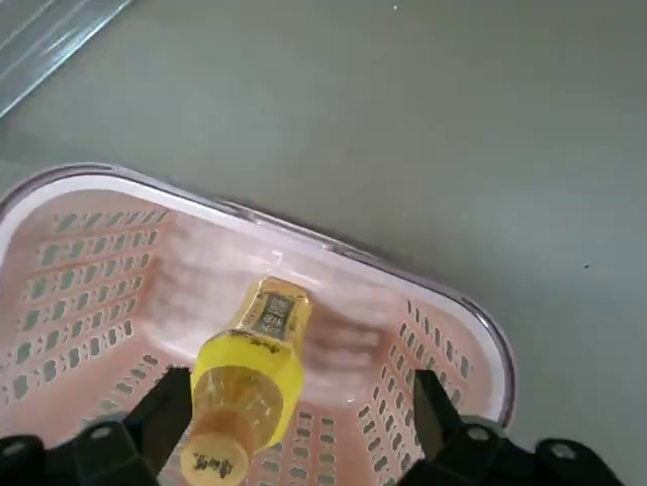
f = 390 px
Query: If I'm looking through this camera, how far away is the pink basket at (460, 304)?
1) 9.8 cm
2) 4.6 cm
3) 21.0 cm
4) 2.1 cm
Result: 3
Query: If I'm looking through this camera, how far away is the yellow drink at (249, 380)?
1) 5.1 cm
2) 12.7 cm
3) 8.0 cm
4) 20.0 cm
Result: 4
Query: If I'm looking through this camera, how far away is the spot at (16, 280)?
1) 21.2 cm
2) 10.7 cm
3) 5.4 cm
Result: 1
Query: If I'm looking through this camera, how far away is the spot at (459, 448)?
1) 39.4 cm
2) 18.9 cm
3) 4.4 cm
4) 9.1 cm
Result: 4
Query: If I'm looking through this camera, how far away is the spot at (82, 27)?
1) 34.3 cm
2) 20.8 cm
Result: 1
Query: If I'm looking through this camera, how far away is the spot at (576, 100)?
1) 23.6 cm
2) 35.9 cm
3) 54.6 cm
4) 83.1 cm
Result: 2
